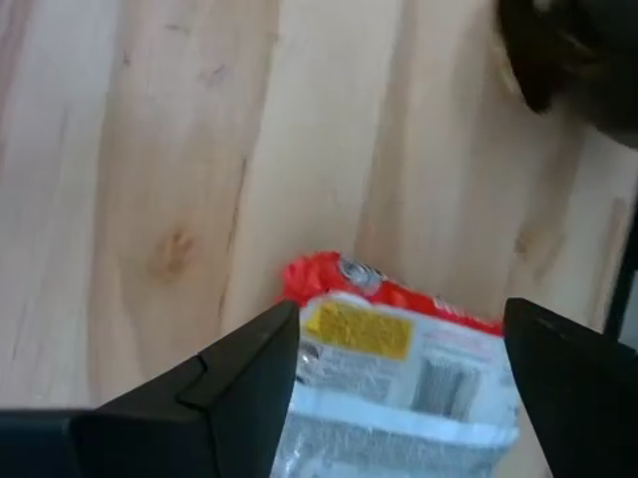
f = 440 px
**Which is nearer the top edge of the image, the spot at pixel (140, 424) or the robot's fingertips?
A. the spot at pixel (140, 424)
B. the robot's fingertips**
B

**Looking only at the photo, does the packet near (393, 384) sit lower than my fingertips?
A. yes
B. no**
A

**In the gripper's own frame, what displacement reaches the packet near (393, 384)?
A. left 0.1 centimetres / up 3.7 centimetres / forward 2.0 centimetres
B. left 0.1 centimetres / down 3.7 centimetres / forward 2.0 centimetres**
B

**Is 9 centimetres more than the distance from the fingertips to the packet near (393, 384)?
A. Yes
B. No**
A

